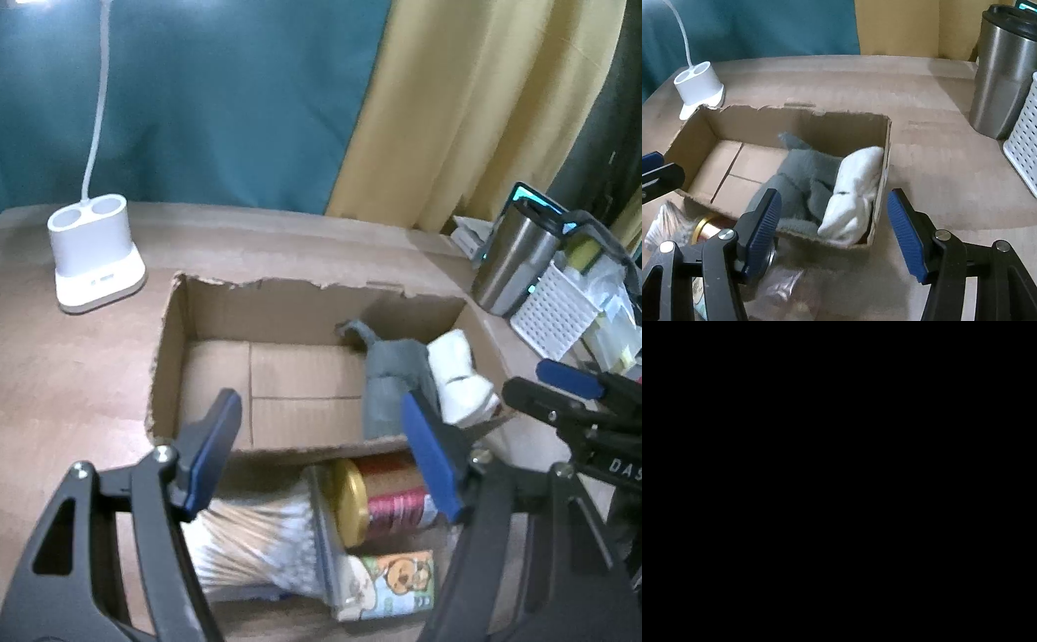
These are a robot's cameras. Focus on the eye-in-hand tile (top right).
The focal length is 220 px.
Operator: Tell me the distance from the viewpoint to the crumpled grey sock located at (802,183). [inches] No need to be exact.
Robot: The range from the camera to the crumpled grey sock located at (802,183) is 8 inches.
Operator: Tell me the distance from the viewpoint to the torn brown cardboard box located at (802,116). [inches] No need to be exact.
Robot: The range from the camera to the torn brown cardboard box located at (802,116) is 8 inches.
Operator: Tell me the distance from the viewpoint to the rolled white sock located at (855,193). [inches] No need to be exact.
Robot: The range from the camera to the rolled white sock located at (855,193) is 7 inches.
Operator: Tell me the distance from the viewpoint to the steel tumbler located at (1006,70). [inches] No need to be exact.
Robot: The range from the camera to the steel tumbler located at (1006,70) is 7 inches.
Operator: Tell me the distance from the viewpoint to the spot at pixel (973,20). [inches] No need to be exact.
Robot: The range from the camera to the spot at pixel (973,20) is 12 inches.
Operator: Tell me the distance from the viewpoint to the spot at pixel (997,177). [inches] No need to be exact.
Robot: The range from the camera to the spot at pixel (997,177) is 8 inches.
